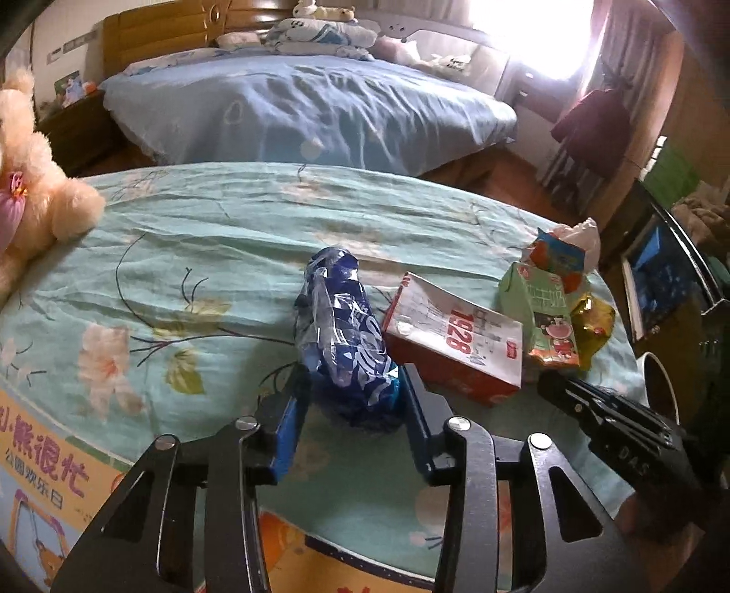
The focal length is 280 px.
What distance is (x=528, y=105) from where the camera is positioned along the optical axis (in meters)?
1.63

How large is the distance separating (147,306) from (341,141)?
347 mm

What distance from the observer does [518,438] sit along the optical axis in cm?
13.8

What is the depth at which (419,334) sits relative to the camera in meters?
0.14

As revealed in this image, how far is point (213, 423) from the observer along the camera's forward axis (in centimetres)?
12.0

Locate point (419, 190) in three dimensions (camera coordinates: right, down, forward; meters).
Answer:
(0.072, -0.118, 0.280)

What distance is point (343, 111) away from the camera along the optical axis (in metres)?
0.36

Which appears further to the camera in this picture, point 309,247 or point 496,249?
point 496,249

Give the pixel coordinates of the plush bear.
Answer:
(32, 192)

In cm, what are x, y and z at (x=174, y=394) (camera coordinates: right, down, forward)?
(-9.6, 5.1, 12.3)

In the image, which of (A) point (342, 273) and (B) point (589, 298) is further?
(B) point (589, 298)

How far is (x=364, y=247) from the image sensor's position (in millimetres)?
212

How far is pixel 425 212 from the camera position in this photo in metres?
0.26

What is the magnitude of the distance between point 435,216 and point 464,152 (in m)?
0.77

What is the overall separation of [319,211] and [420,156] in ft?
1.60

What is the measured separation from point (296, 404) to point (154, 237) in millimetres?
191

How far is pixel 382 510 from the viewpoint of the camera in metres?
0.11

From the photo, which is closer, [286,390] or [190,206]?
[286,390]
